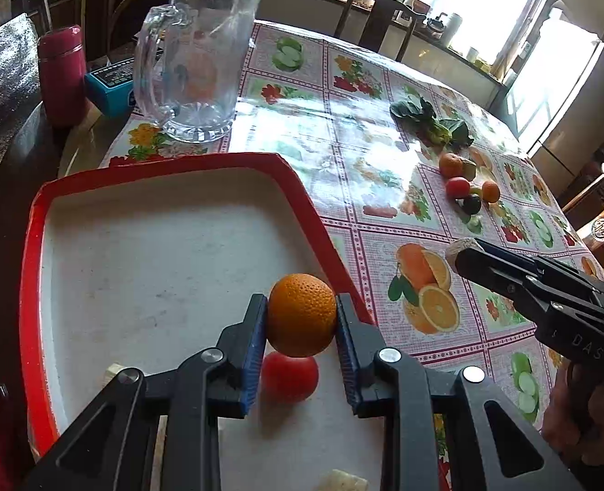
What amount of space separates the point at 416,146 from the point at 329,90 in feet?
0.51

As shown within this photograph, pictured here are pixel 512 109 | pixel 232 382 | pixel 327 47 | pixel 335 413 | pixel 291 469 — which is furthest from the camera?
pixel 512 109

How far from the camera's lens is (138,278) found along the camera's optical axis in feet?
0.53

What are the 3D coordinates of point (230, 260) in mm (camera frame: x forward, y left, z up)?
(192, 50, -11)

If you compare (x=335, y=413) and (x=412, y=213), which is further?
(x=412, y=213)

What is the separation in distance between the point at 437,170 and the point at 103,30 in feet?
6.11

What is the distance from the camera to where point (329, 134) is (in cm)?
32.6

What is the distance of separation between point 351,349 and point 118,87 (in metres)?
0.32

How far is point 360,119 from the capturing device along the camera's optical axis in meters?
0.37

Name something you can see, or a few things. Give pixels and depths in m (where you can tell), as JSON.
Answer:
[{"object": "blue box", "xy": [111, 85], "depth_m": 0.220}, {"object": "red-rimmed white tray", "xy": [166, 167], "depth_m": 0.194}, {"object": "red tomato", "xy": [288, 377], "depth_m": 0.136}, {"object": "glass mug", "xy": [201, 67]}, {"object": "pink bottle", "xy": [61, 71]}]

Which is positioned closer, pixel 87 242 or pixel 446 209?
pixel 87 242

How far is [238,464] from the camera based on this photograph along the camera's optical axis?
121 mm

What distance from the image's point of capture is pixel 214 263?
0.614 feet

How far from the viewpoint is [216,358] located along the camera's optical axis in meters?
0.08

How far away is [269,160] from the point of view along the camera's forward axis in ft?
0.74

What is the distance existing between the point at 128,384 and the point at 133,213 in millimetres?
157

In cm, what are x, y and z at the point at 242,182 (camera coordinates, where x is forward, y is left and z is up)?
(22.6, 5.0, 5.2)

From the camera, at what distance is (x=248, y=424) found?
0.14 meters
